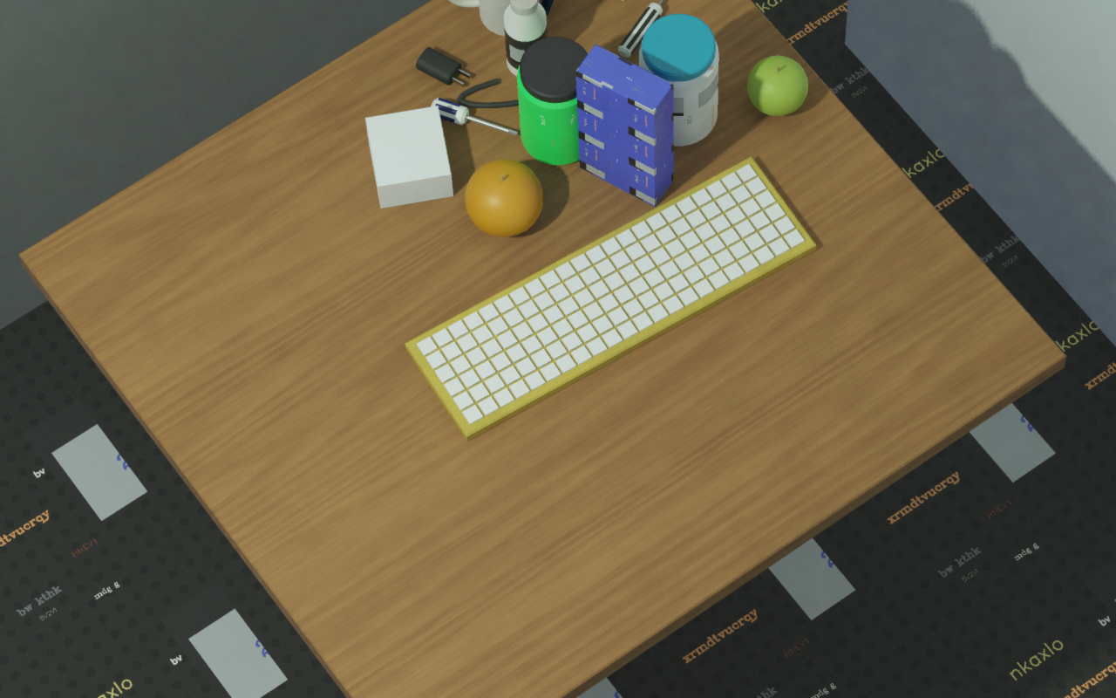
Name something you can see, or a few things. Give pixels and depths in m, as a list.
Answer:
- keyboard (609, 297): 4.203 m
- jar (550, 99): 4.179 m

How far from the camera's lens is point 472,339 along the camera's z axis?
418.4 centimetres

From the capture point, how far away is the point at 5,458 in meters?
4.934

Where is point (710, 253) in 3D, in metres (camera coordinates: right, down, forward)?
(0.163, -0.102, 4.228)

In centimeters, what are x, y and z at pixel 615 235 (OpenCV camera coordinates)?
(6.1, -12.2, 424.2)

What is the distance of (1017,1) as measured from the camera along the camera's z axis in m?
4.642

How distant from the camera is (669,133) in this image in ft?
13.724

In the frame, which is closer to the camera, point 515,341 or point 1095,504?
point 515,341

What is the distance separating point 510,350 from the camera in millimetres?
4177

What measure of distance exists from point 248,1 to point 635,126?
2.661 ft

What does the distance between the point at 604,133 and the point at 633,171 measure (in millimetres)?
59

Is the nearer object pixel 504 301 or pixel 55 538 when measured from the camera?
pixel 504 301

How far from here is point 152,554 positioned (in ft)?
15.971

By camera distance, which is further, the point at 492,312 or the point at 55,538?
the point at 55,538

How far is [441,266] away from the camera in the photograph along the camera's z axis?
4.245m

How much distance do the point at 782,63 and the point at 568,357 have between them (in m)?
0.408

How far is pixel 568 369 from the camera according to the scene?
4165mm

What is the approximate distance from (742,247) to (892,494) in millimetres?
745
